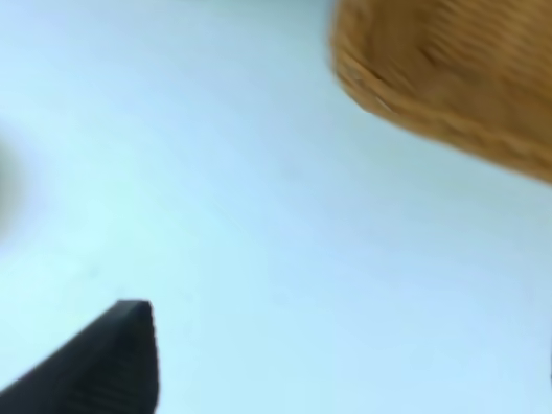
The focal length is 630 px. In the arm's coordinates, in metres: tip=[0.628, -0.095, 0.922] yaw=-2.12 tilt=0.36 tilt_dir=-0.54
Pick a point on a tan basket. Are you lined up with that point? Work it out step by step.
Tan basket: pixel (505, 35)
Going straight down, the gripper lands at: (342, 214)
Error right in the image: about 0.077 m
Error up in the image: about 0.088 m
Image right, in the arm's axes = (cos(yaw), sin(yaw)) = (cos(-2.12), sin(-2.12)) = (-0.522, -0.853)
Image up, in the arm's axes = (-sin(yaw), cos(yaw)) = (0.853, -0.522)
Move = error right * image right + error up * image up = 0.077 * (-0.522, -0.853) + 0.088 * (0.853, -0.522) = (0.035, -0.112) m
Target = tip + move = (0.628, -0.095) + (0.035, -0.112) = (0.663, -0.207) m
Length of the move = sqrt(0.035^2 + (-0.112)^2) = 0.117 m
Lined up (within 0.02 m)? 0.117 >= 0.02, so no
